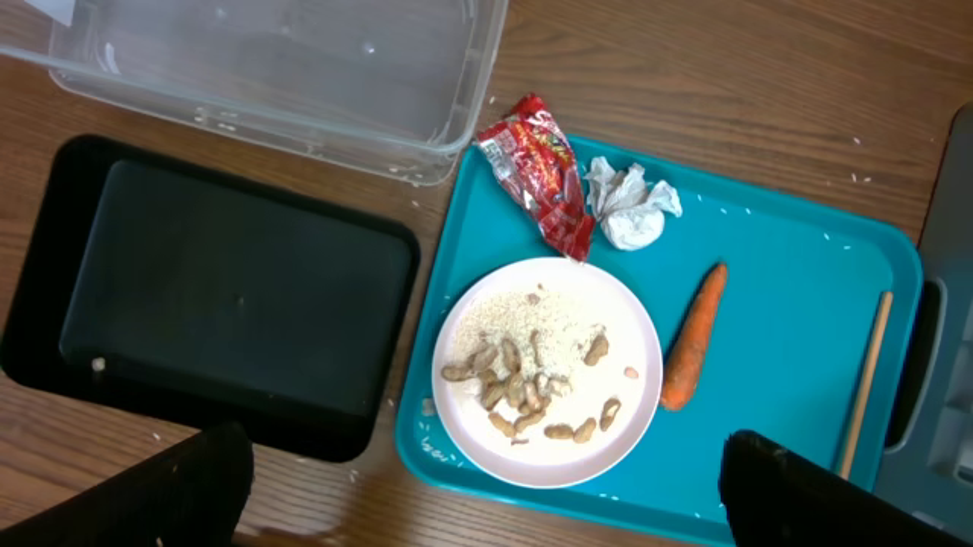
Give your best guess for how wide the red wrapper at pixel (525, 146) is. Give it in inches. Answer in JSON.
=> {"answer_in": 2.1}
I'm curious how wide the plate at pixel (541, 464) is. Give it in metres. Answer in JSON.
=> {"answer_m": 0.185}
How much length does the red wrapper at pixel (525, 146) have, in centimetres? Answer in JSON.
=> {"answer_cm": 12.0}
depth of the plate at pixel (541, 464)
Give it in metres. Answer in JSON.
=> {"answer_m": 0.406}
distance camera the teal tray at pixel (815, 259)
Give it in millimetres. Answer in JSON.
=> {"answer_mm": 431}
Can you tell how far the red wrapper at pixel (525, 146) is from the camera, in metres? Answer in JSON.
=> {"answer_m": 0.384}
